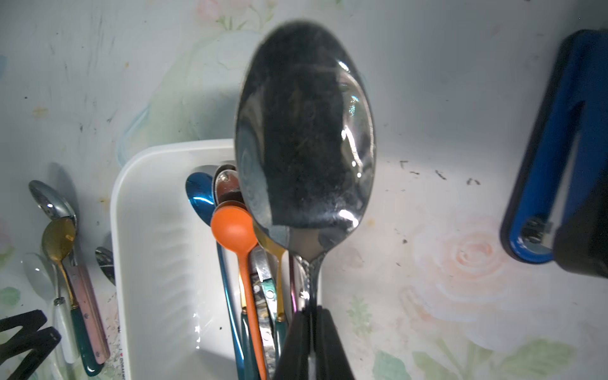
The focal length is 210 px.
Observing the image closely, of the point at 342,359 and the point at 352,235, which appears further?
the point at 352,235

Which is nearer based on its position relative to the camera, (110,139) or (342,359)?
(342,359)

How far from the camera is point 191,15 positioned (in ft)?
0.711

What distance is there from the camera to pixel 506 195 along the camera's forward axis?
17.2 cm

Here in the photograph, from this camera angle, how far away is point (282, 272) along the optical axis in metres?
0.197

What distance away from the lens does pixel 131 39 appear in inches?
9.17

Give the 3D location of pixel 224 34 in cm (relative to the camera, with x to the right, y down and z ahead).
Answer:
(-8.0, -14.8, 21.1)

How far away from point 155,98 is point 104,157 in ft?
0.315

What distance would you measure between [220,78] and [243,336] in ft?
0.786

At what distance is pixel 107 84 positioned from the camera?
0.243 metres

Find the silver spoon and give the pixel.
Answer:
(305, 131)

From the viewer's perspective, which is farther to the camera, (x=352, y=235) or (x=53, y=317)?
(x=53, y=317)

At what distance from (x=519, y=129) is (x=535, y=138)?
0.50 inches

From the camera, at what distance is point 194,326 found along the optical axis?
239mm

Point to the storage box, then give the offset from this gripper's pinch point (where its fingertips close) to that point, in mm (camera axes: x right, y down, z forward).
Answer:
(157,247), offset (-138, -5, 104)

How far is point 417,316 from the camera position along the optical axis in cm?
19.1

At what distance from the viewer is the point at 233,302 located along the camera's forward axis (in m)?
0.223

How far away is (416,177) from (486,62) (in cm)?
9.7

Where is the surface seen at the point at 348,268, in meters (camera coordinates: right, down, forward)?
(0.041, 0.064, 0.200)
